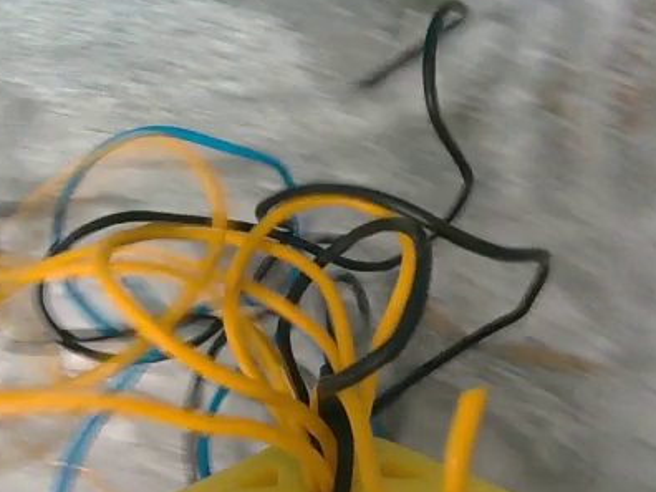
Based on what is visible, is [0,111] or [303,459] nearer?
[303,459]

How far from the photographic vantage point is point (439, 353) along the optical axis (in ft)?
0.392

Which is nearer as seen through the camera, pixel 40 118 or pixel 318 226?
pixel 318 226

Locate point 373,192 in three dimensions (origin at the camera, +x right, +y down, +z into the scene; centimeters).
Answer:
(0.9, -1.0, 12.4)

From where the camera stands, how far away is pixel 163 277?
0.447 feet

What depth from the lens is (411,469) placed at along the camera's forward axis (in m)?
0.082

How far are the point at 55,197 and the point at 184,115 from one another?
0.036 metres

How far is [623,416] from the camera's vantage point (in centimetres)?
11.0

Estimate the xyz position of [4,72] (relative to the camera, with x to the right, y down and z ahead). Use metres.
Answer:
(-0.081, -0.044, 0.160)

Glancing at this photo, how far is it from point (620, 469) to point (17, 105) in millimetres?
152

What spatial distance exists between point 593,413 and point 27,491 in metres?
0.112

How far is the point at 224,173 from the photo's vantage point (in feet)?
0.454

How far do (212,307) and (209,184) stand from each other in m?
0.027

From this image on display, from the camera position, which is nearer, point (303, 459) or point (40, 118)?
point (303, 459)

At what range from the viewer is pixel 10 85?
159 mm

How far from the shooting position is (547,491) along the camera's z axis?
11.0 centimetres

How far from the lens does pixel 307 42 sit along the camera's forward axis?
14.1 centimetres

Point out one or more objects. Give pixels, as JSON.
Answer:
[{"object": "cables", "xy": [237, 297]}]
